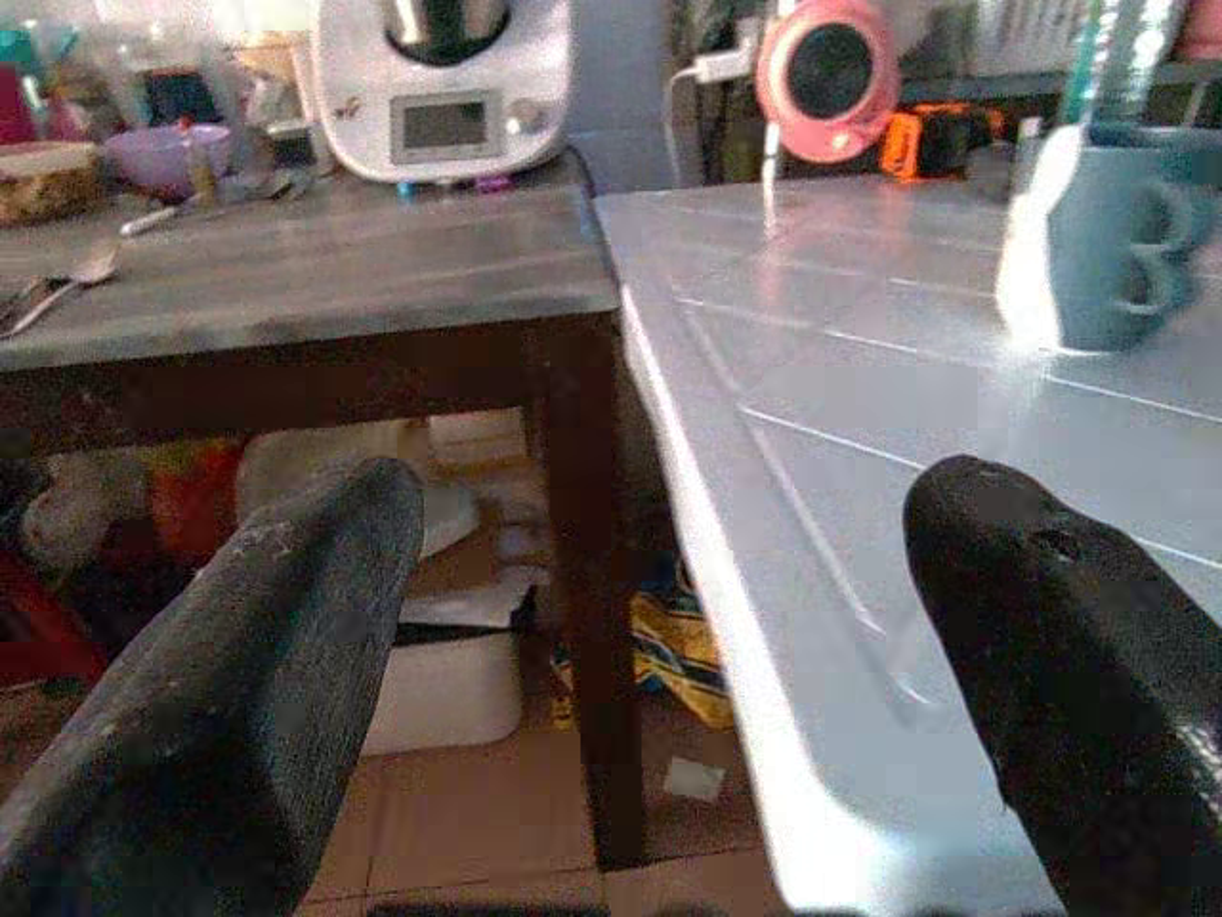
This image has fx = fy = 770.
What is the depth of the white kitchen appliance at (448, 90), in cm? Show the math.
Physical size ≈ 26.8 cm
Endpoints: (317, 90), (569, 90)
Size in the image = 569 − 317 = 252 px
Depth = focal length × physical size ÷ size in the image = 770 × 26.8 ÷ 252 = 81.9 cm
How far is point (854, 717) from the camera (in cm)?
18.3
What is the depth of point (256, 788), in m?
0.06
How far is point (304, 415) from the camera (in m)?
0.53
